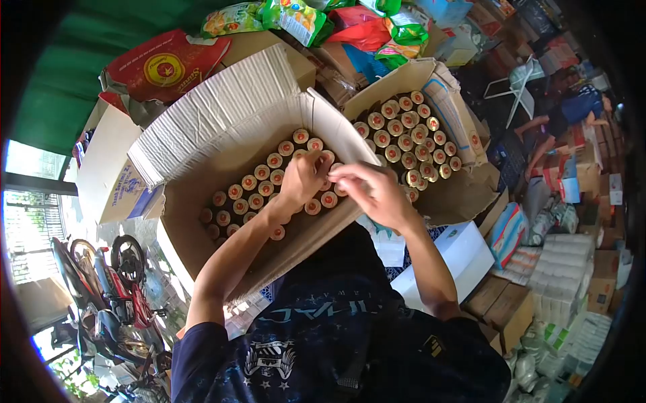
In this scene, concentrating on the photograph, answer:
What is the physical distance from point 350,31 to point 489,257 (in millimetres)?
1680

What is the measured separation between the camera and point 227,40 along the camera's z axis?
47.7 centimetres

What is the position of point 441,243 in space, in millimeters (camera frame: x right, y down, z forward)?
(839, 291, 1285)

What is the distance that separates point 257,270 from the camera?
62.1 cm

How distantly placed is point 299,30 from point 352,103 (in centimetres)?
28.4

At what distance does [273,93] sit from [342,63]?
0.28 m

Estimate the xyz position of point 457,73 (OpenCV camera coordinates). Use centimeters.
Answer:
(147.5, -142.2, 158.3)

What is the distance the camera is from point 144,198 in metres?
0.50

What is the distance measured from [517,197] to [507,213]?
0.48m

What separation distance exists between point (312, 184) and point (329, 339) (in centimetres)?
27.7

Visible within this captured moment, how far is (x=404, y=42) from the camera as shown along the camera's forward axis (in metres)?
0.44

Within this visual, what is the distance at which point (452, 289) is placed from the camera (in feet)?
1.04

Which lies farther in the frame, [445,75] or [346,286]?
[445,75]

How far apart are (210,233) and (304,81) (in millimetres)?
542

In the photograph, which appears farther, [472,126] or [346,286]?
[472,126]

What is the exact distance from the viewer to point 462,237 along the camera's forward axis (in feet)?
3.92

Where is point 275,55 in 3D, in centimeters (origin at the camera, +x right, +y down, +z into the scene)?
(-9.1, -28.1, 31.4)

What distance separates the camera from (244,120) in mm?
397

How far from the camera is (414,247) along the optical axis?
31.2 centimetres

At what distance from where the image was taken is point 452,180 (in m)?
0.60

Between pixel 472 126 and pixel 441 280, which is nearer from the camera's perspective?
pixel 441 280
